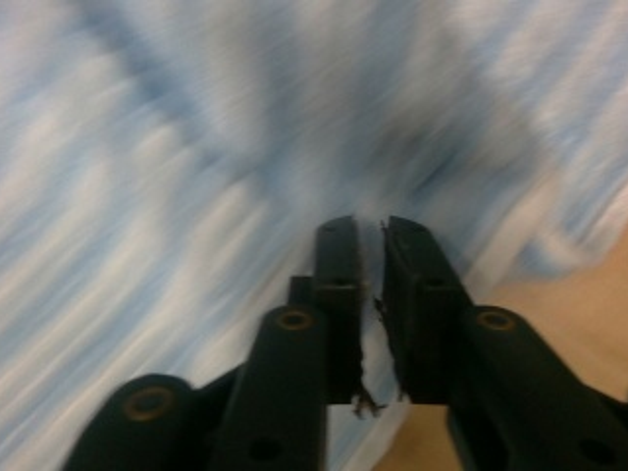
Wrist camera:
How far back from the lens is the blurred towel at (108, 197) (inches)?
4.2 in

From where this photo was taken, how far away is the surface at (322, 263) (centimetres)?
8.5 cm

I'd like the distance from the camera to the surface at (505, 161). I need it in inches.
4.4 in

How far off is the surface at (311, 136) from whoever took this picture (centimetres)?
11.6 cm

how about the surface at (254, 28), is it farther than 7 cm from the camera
Yep

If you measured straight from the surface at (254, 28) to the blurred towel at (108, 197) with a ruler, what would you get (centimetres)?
5.7 cm

